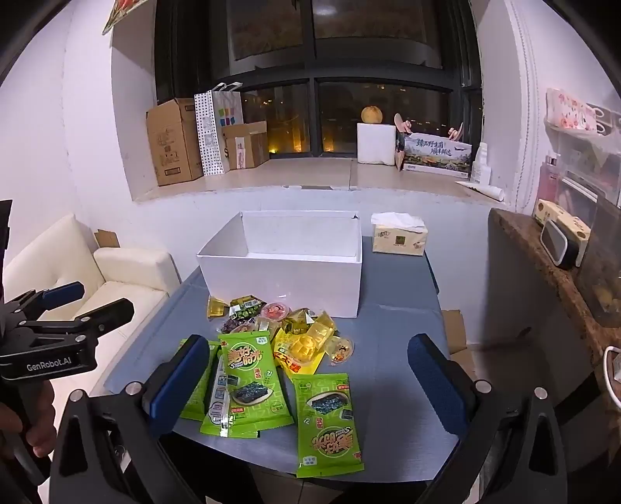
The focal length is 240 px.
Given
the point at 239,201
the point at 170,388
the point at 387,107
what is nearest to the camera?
the point at 170,388

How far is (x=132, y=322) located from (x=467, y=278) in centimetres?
130.0

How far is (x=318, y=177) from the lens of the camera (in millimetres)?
759

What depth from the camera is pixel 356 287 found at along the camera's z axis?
1.220 feet

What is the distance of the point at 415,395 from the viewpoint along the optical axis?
279 mm

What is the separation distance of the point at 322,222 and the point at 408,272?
0.23 meters

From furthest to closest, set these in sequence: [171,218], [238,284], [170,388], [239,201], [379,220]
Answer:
[171,218] → [239,201] → [379,220] → [238,284] → [170,388]

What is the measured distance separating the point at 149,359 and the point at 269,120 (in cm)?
118.3

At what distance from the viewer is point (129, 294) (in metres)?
0.90

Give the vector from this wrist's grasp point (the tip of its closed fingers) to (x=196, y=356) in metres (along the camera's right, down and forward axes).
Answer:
(-0.051, 0.004, -0.034)

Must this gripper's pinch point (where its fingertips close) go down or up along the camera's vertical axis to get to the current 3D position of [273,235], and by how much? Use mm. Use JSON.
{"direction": "up", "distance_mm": 115}

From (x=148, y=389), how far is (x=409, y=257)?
595 millimetres

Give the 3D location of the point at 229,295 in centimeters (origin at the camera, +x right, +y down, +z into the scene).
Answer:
(-14.5, 5.2, 43.5)

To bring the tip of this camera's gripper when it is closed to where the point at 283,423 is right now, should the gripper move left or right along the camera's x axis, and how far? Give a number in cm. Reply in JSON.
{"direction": "left", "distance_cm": 2.9}

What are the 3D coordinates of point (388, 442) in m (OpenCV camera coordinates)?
(0.104, 0.219, 0.229)

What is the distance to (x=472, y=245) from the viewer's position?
653 millimetres

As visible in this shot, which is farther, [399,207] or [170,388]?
[399,207]

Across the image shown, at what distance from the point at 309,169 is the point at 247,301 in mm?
659

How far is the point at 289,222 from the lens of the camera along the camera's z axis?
549mm

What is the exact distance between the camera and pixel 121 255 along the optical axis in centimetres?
92.3

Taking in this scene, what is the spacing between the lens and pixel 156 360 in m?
0.34

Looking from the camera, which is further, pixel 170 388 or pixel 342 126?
pixel 342 126

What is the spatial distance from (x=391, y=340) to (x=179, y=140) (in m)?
1.05

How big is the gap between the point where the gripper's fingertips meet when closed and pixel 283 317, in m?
0.27

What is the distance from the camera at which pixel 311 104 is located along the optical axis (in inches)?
37.58

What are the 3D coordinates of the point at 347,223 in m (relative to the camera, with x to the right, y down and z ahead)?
(0.094, -0.100, 0.524)

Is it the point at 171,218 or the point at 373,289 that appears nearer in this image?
the point at 373,289
